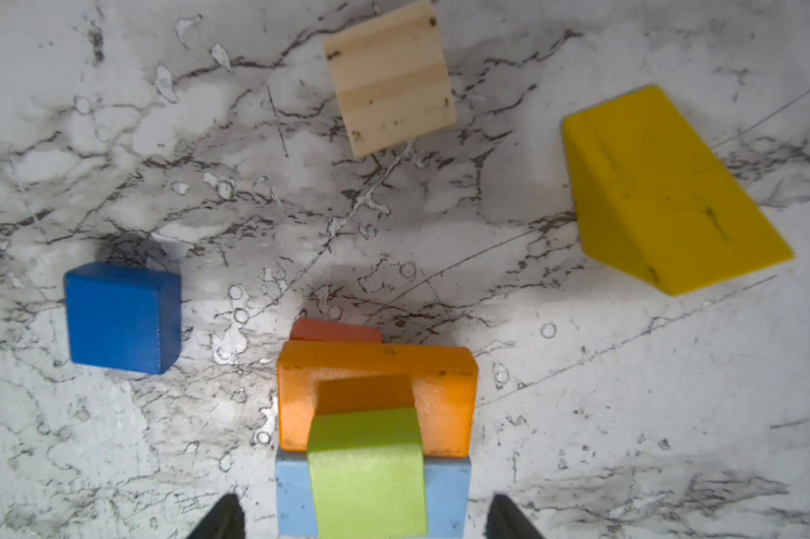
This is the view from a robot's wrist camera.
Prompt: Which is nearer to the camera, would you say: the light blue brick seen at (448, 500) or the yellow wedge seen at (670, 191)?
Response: the yellow wedge

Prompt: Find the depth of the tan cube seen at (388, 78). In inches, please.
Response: approximately 4.2 inches

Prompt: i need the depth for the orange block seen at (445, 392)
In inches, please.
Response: approximately 4.6 inches

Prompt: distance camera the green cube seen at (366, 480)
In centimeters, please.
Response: approximately 10.7 centimeters

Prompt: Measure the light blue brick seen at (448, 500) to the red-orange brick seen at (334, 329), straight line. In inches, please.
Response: approximately 2.4 inches

